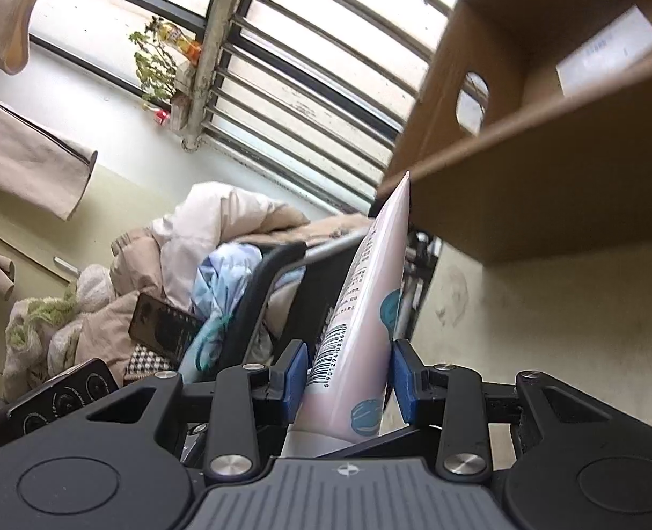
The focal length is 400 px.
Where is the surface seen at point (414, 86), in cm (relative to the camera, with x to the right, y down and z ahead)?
(20.5, -42.0, 86.2)

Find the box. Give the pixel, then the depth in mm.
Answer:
[593, 187], 159 mm

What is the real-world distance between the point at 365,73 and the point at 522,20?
0.61 m

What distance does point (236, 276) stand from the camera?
512 millimetres

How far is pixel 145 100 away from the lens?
1.40 meters

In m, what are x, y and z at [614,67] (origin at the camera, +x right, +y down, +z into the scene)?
(0.195, -0.134, 0.194)

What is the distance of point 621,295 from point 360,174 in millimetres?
1180

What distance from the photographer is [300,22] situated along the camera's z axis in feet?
2.59

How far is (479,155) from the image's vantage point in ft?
0.60

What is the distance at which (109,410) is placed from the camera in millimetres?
68

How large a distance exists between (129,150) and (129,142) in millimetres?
36

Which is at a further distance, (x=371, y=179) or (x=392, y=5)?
(x=371, y=179)

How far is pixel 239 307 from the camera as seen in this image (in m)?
0.48

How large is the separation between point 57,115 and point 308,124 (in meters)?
1.08

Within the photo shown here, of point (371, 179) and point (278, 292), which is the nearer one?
point (278, 292)

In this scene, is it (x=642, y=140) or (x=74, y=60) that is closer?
(x=642, y=140)

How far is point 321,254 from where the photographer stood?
1.795 ft

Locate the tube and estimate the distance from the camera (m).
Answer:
(357, 343), 0.125 m

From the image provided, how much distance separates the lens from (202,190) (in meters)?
0.66
